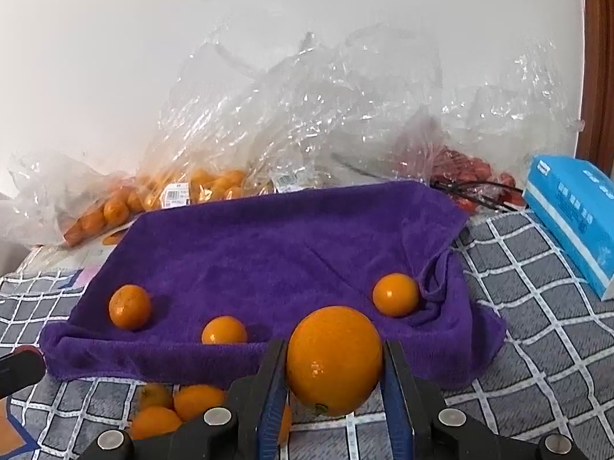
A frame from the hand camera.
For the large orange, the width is 2.9cm.
